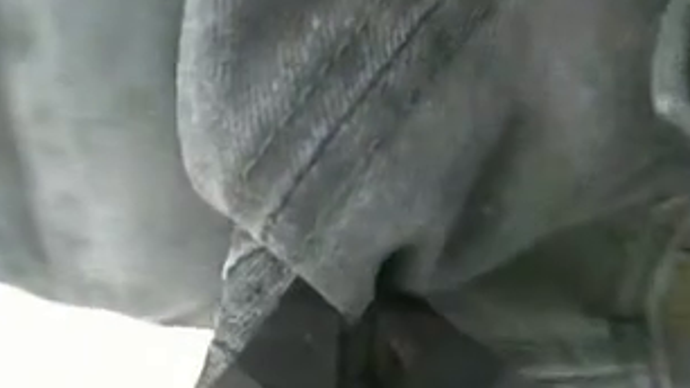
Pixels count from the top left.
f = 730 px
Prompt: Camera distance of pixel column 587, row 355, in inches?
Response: Depth: 5.1 inches.

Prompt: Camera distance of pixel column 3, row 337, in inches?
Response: Depth: 7.4 inches.

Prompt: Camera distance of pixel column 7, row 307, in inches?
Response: Depth: 7.3 inches.

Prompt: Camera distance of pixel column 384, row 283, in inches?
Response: Depth: 3.9 inches.

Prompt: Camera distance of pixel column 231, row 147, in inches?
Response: Depth: 3.9 inches.

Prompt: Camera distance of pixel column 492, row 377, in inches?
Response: Depth: 2.9 inches.

